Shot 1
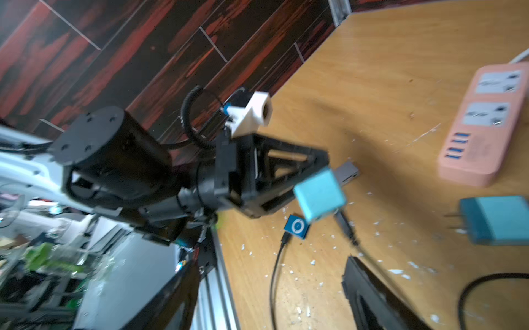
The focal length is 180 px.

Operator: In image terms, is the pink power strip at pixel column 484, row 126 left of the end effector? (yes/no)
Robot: no
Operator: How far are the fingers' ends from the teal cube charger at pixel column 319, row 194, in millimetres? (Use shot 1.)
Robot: 71mm
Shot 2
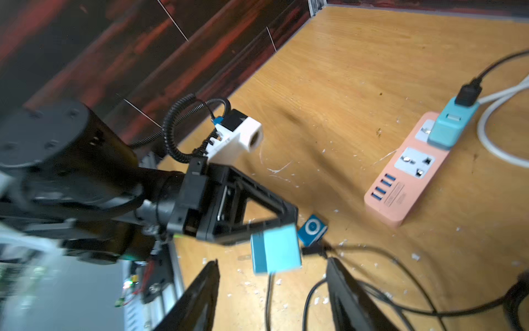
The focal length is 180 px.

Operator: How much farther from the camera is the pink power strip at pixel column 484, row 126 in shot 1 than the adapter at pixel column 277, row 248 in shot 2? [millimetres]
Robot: 64mm
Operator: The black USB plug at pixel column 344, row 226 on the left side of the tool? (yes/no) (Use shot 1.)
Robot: no
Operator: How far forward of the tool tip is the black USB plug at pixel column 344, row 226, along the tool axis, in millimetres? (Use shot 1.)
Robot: 151mm
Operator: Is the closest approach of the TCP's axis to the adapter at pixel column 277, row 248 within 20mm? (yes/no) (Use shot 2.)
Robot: no
